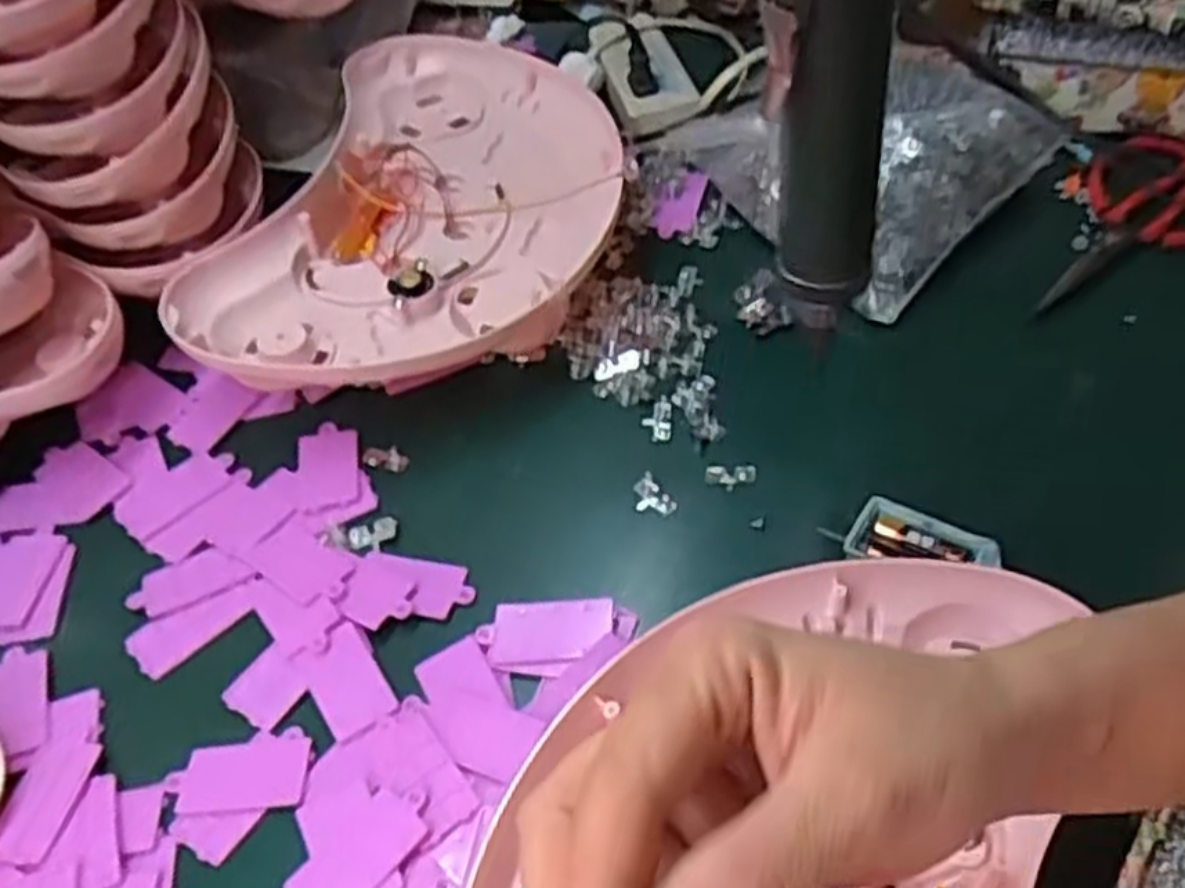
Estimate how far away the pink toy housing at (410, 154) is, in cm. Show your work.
Edge pixels: (167, 284), (582, 284)
True span ≈ 27.0 cm
Span in the image = 582 - 167 = 415 px
Focal length ≈ 1040 px
Depth = focal length * true span / span in the image = 1040 * 27.0 / 415 = 67.7 cm
